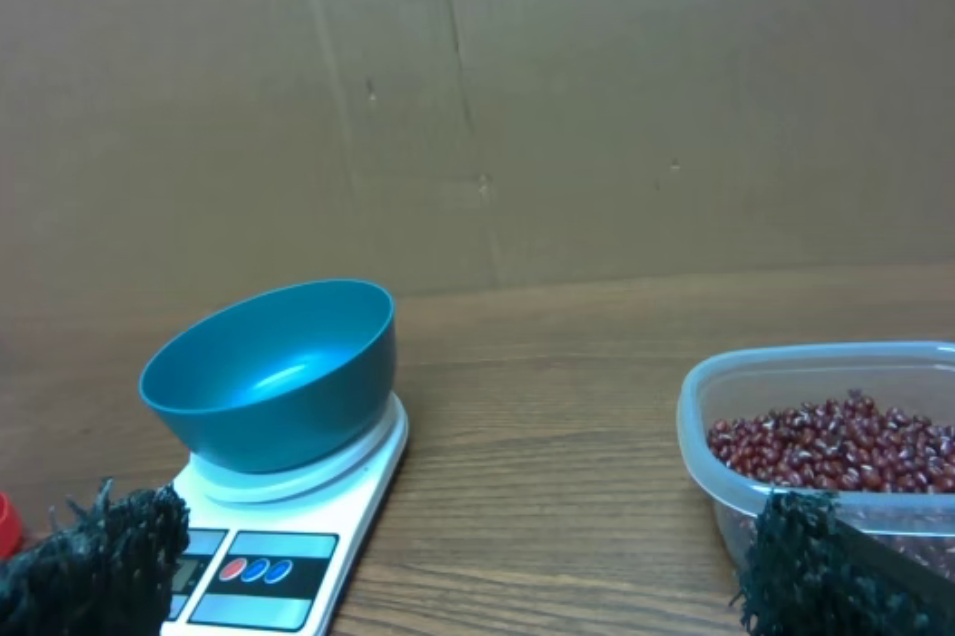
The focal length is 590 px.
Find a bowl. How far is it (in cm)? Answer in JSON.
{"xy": [279, 337], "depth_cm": 46.6}
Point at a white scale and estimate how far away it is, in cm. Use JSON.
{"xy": [279, 524], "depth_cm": 34.6}
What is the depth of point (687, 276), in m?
0.597
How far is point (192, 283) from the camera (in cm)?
76.7
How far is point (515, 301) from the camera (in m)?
0.619
